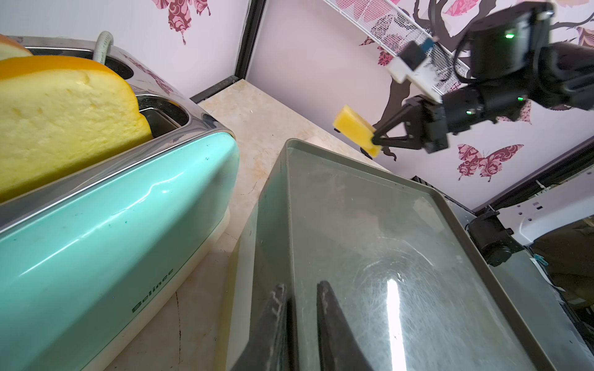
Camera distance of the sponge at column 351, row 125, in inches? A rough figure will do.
The camera is separated from the sponge at column 351, row 125 by 14 inches.

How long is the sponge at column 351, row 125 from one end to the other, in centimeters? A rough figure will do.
The true length of the sponge at column 351, row 125, not its pixel size, is 10 centimeters.

